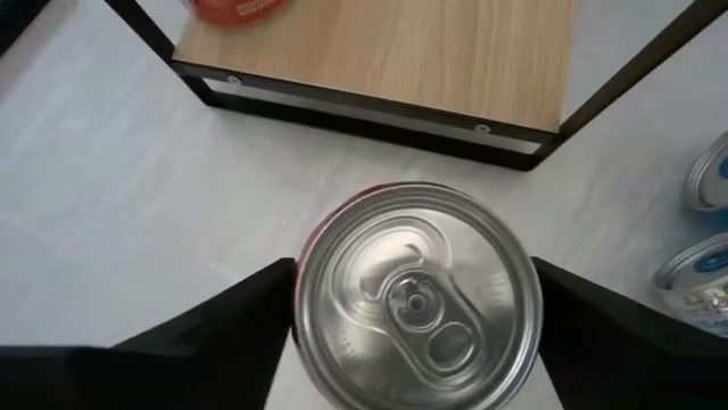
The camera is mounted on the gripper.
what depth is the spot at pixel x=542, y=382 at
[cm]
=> 18.6 centimeters
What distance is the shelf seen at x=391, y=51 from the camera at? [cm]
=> 18.1 centimeters
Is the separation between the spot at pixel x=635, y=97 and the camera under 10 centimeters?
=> no
